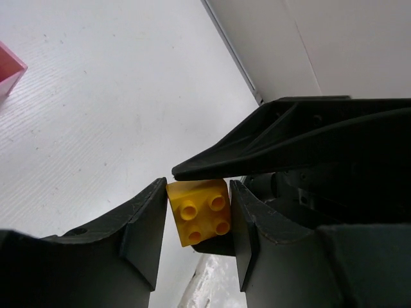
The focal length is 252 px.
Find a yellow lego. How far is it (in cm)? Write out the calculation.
Pixel: (199, 215)
Opposite edges: (174, 216), (229, 202)
Size in the image = sqrt((229 - 174)^2 + (216 - 202)^2) = 57 px
Actual size: about 3.0 cm
Depth = focal length * actual size / size in the image = 252 * 3.0 / 57 = 13.3 cm
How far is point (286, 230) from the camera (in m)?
0.073
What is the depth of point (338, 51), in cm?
59.9
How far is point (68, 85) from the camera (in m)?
0.326
